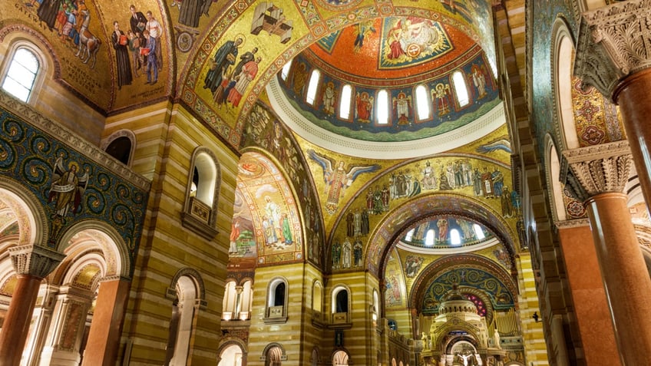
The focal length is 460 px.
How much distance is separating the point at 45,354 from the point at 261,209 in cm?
1005

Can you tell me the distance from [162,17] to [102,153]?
429 cm

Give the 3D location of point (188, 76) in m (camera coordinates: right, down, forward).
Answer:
(-3.82, -2.98, 12.84)

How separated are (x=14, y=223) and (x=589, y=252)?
13.7 metres

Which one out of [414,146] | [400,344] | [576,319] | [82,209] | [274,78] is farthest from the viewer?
[400,344]

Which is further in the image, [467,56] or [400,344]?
[400,344]

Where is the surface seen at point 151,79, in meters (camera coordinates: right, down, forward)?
(-4.85, -2.89, 12.84)

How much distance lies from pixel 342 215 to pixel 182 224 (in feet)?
41.1

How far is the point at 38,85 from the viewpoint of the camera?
11.5m

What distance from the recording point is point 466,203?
75.2 feet

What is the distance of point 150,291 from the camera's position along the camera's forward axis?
34.8ft

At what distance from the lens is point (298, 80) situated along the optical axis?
2073 centimetres

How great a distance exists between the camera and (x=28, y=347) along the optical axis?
12.8m

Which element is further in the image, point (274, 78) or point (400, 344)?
point (400, 344)

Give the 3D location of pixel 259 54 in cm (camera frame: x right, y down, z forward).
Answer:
(-207, -406, 1450)

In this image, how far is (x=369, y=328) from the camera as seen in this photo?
22062 millimetres

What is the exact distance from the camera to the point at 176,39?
12.6m

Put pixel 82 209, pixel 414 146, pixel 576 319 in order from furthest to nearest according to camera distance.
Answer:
pixel 414 146 → pixel 82 209 → pixel 576 319

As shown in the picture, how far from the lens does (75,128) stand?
12188mm

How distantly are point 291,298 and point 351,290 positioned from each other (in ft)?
12.0

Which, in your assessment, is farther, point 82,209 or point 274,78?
point 274,78

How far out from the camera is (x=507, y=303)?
35812 millimetres

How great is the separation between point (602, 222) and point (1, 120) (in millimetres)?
9811
